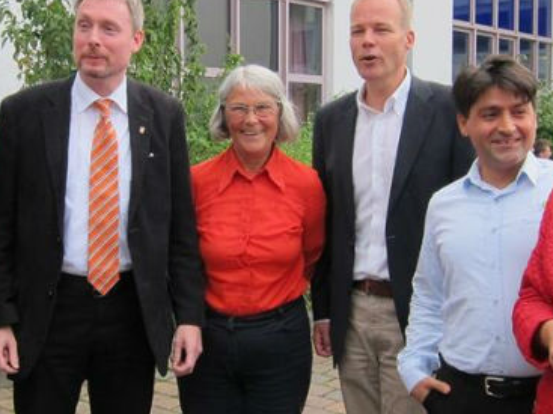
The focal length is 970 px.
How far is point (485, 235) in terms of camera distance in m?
2.63

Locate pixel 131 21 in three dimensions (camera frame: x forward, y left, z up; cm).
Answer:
(306, 46, 59)

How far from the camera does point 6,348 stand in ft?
9.51

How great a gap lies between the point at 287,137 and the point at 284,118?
7 cm

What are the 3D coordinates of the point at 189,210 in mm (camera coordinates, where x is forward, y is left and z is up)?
(3161, 287, -10)

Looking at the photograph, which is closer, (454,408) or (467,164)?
(454,408)

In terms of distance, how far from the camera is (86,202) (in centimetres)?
301

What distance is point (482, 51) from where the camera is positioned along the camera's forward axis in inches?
646

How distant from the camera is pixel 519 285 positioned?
258 cm

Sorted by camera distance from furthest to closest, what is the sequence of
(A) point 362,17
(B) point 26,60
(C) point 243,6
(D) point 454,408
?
(C) point 243,6 > (B) point 26,60 > (A) point 362,17 > (D) point 454,408

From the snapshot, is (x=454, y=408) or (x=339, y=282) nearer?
(x=454, y=408)

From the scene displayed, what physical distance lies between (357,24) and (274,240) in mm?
744

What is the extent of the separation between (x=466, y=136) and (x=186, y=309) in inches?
40.7

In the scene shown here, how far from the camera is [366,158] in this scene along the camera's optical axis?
3201mm

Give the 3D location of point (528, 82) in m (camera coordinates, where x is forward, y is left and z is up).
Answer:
(2.66, -0.68, 0.34)

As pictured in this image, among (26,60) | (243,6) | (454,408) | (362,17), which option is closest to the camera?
(454,408)

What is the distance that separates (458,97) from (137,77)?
13.0 ft

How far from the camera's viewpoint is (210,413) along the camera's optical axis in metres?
3.19

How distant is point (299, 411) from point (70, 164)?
3.71 feet

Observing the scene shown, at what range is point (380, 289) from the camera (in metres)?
3.13

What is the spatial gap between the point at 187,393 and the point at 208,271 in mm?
417

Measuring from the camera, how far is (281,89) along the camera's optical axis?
3.16 m
